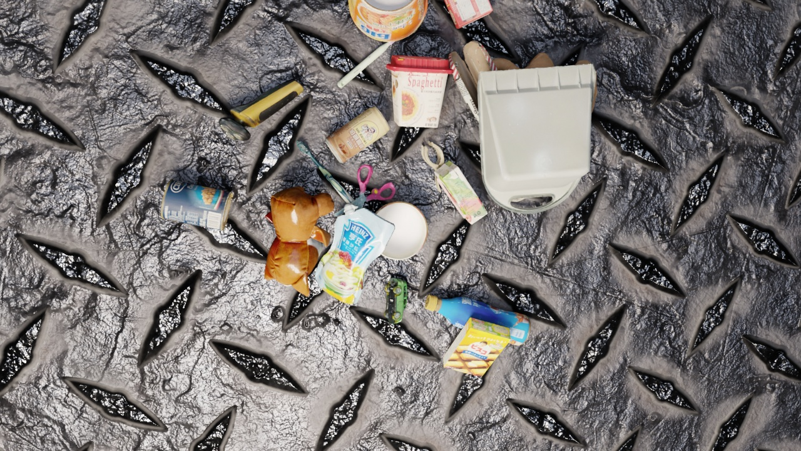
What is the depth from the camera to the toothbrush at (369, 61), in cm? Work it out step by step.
Edges: (337, 86), (392, 41)
Physical span across the view ~ 13.6 cm
Span in pixels = sqrt((392 - 337)**2 + (86 - 41)**2) = 71 px
Focal length ~ 570 px
Depth = focal length * physical span / span in pixels = 570 * 13.6 / 71 = 109.2 cm
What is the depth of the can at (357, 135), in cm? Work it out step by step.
Edges: (331, 152), (384, 116)
Physical span across the view ~ 12.1 cm
Span in pixels = sqrt((384 - 331)**2 + (152 - 116)**2) = 64 px
Depth = focal length * physical span / span in pixels = 570 * 12.1 / 64 = 107.8 cm
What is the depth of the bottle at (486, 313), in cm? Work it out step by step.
Edges: (424, 300), (528, 333)
Physical span across the view ~ 22.3 cm
Span in pixels = sqrt((528 - 424)**2 + (333 - 300)**2) = 109 px
Depth = focal length * physical span / span in pixels = 570 * 22.3 / 109 = 116.6 cm
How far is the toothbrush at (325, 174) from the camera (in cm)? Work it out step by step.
Edges: (297, 141), (351, 202)
Physical span across the view ~ 15.8 cm
Span in pixels = sqrt((351 - 297)**2 + (202 - 141)**2) = 81 px
Depth = focal length * physical span / span in pixels = 570 * 15.8 / 81 = 111.2 cm
